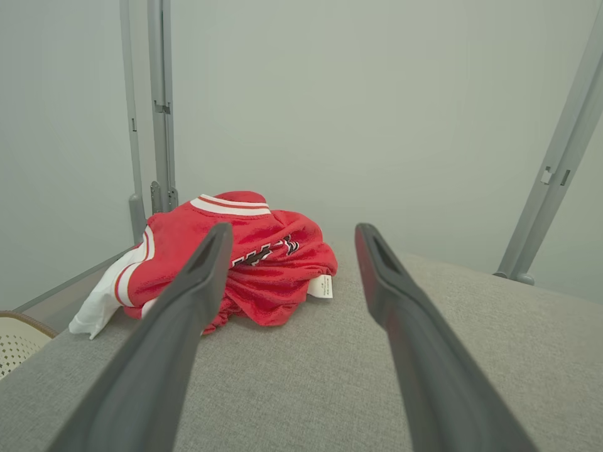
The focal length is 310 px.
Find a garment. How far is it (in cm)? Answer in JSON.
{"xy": [283, 265], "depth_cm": 33.2}
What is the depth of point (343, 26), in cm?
68.0
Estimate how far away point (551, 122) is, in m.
0.604
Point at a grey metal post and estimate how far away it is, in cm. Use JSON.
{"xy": [582, 104], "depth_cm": 58.0}
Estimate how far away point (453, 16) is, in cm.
60.3
